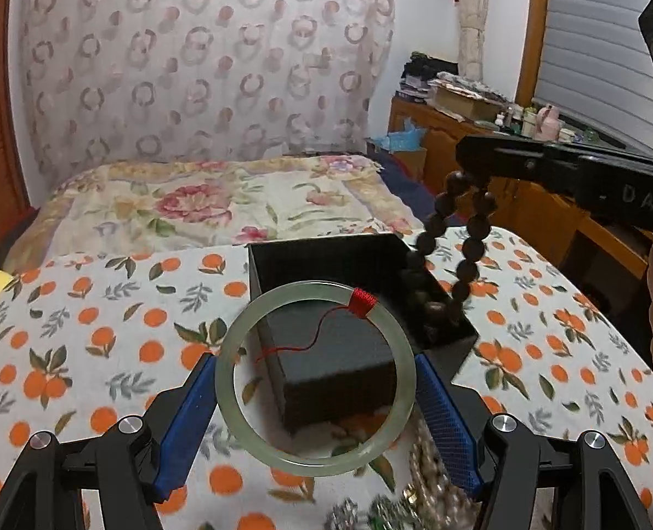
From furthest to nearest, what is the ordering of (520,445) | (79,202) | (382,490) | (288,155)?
(288,155), (79,202), (382,490), (520,445)

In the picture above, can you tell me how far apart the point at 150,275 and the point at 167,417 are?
254mm

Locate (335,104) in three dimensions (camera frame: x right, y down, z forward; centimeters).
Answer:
(6.4, -103.1, 200.3)

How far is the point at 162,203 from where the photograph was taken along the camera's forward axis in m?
1.02

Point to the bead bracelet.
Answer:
[472,238]

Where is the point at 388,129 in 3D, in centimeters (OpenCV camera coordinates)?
(45.0, -97.7, 227.3)

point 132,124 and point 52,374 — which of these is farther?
point 132,124

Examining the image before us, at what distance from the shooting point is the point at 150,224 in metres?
0.88

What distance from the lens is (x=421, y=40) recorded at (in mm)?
1908

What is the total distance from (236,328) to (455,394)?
0.253 ft

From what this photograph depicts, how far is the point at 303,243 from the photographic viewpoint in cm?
26.6

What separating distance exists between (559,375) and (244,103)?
2.04 metres

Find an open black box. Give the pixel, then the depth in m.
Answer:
(318,257), 0.277 m

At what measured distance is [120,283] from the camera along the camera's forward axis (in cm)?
28.0

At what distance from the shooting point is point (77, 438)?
15.3cm

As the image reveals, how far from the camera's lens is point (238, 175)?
123.0cm

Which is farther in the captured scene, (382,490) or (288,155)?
(288,155)

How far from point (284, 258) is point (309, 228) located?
704 millimetres

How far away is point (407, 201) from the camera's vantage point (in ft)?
3.89

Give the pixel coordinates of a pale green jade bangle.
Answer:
[226, 373]

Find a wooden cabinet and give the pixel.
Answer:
(456,138)
